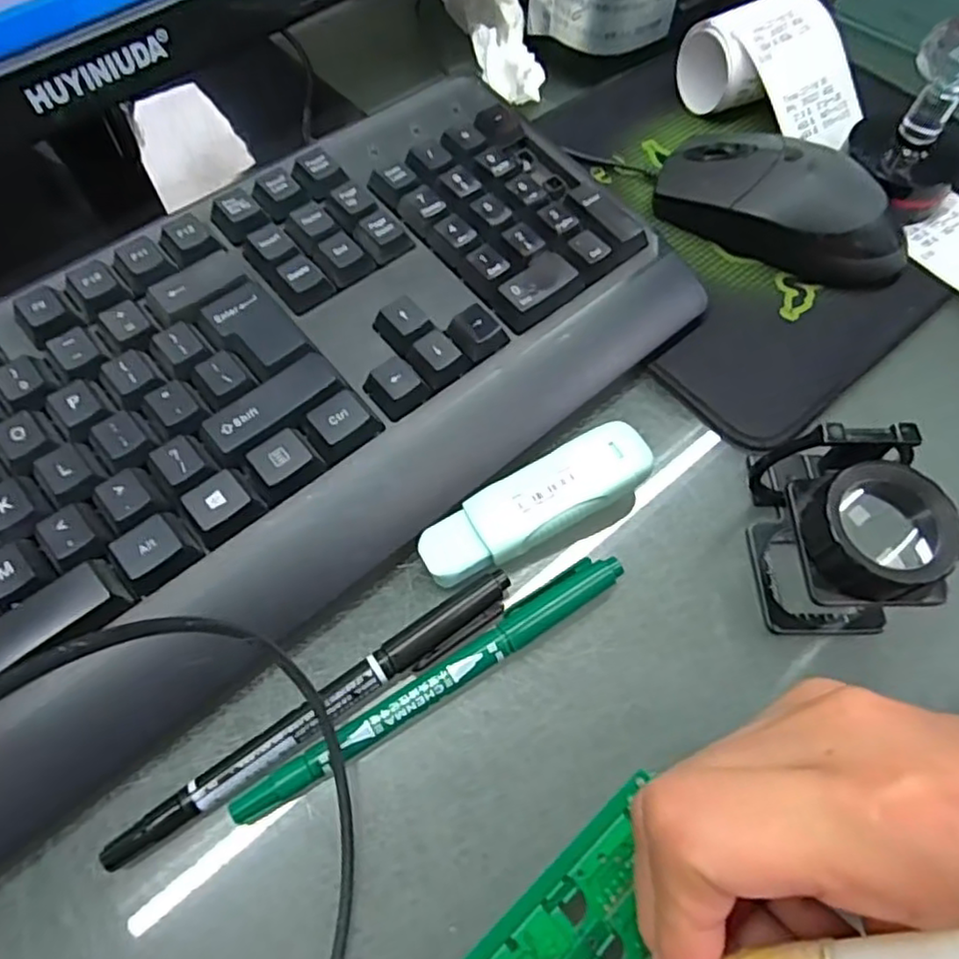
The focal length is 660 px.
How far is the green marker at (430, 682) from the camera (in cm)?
21.1
